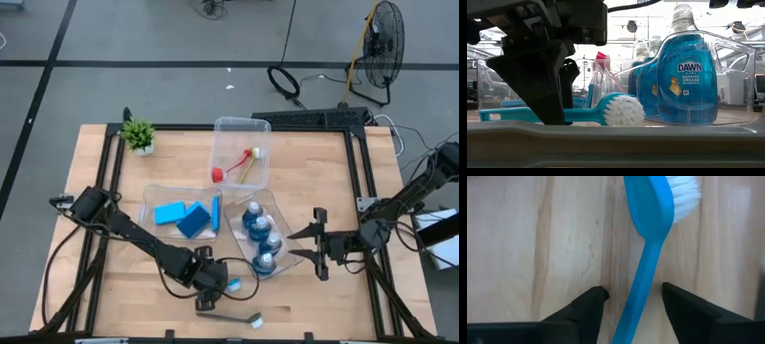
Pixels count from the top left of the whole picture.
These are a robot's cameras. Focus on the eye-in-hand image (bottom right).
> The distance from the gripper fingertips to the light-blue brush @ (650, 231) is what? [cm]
Close to 4.4 centimetres.
